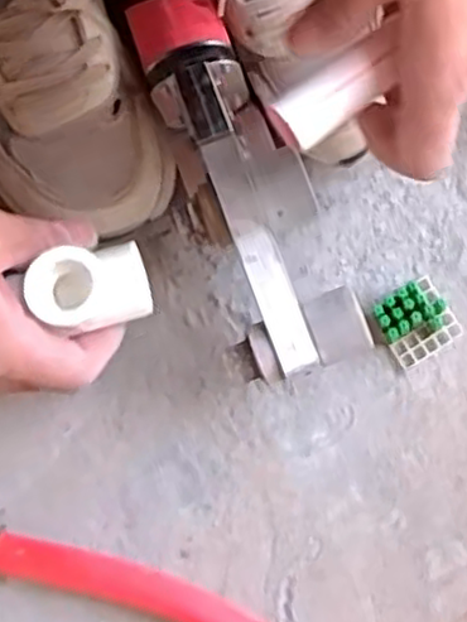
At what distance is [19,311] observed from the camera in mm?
386

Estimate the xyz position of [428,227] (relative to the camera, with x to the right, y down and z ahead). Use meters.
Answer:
(0.117, -0.050, 0.486)

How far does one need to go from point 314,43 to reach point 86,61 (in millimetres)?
165

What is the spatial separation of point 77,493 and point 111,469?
0.022 m

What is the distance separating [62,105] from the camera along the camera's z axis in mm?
460

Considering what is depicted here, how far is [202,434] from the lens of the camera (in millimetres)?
487

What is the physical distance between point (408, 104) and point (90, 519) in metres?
0.293

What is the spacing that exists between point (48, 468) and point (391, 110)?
281 millimetres

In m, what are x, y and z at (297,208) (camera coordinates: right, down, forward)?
(0.033, -0.053, 0.421)

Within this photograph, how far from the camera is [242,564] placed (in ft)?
1.545

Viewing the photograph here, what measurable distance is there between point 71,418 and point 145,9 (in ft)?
0.768

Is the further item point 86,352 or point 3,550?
point 3,550

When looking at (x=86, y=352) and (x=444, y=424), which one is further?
(x=444, y=424)

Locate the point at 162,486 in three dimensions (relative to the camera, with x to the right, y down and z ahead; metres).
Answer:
(-0.037, 0.095, 0.485)

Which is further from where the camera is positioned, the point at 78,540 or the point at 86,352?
the point at 78,540

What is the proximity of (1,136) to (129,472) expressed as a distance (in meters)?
0.201

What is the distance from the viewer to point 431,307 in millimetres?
453

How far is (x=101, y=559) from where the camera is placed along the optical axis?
1.546 ft

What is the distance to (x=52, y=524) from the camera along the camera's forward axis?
19.16 inches

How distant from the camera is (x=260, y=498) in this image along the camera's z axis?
0.475m

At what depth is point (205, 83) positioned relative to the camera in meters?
0.426
